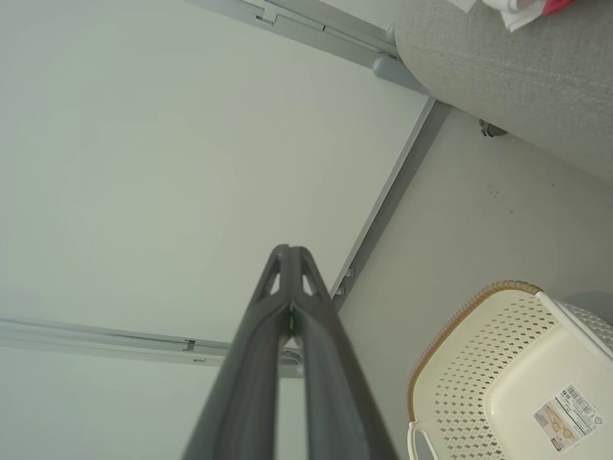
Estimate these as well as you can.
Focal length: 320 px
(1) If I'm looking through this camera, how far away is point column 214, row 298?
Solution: 0.977 m
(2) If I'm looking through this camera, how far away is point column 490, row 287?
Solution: 0.419 m
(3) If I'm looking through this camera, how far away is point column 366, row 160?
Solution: 0.813 m
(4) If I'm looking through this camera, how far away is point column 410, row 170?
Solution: 0.883 m
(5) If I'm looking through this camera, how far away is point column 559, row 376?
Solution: 0.455 m
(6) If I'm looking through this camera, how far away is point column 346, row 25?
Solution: 0.643 m
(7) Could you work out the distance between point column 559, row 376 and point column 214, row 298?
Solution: 0.832 m
